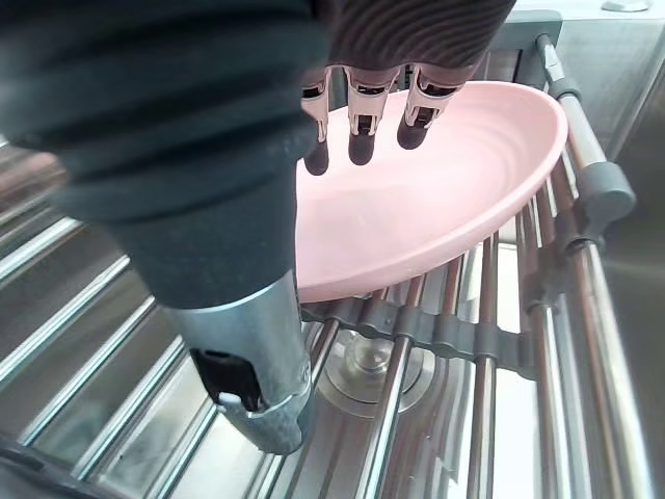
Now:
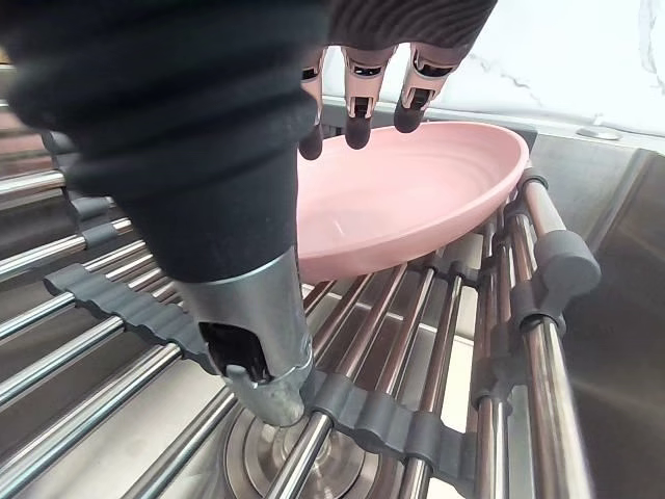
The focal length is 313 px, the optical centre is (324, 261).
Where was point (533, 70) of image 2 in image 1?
out of view
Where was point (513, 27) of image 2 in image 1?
out of view
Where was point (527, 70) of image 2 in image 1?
out of view
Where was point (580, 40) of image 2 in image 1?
out of view
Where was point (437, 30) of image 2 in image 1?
on the gripper
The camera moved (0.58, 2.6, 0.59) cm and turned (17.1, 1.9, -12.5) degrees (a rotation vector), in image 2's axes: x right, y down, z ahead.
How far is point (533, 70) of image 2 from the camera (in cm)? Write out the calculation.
In image 1: out of view, so can't triangulate
Depth: about 33.1 cm
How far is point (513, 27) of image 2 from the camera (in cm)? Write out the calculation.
In image 1: out of view, so can't triangulate
Depth: about 32.8 cm
